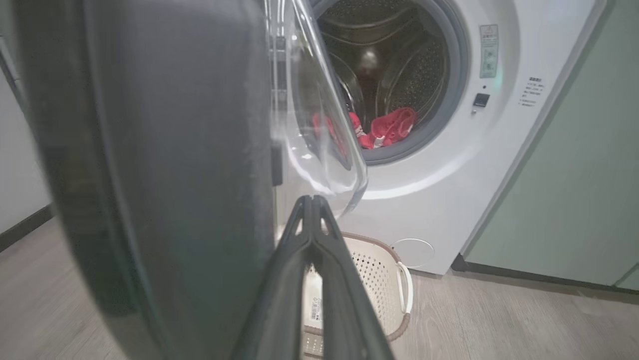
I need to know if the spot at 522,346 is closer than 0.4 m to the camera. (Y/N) N
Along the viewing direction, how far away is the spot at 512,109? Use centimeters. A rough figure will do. ~43 cm
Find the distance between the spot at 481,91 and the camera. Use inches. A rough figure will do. ~17 in
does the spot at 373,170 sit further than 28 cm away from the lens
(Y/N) Y
